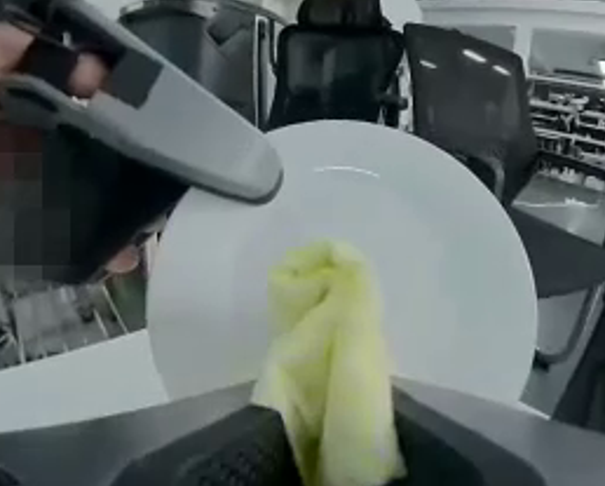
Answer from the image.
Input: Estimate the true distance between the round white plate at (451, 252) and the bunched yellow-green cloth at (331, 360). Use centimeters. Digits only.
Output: 8.8
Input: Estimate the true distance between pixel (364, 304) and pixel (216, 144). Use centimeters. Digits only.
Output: 8.1
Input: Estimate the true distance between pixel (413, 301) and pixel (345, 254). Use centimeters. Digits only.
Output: 6.2
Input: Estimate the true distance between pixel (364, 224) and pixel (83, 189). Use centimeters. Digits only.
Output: 11.5
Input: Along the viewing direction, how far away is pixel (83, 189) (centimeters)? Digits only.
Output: 12.6
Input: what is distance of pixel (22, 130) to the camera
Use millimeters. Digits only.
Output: 113
